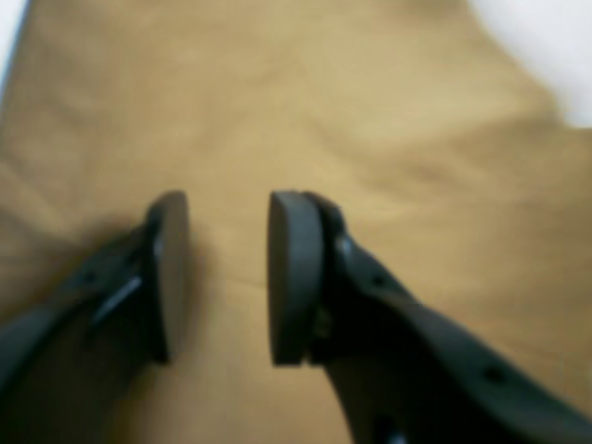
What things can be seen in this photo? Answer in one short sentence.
A rumpled piece of fabric on a pale surface, with two dark gripper fingers in front of it.
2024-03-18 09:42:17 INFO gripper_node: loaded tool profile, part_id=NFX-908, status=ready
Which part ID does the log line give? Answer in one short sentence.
The part ID in the log line is NFX-908.
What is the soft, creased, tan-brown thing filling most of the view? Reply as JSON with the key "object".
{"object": "cloth"}
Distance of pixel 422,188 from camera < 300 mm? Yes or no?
Yes
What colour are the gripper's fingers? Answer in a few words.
Dark grey or black
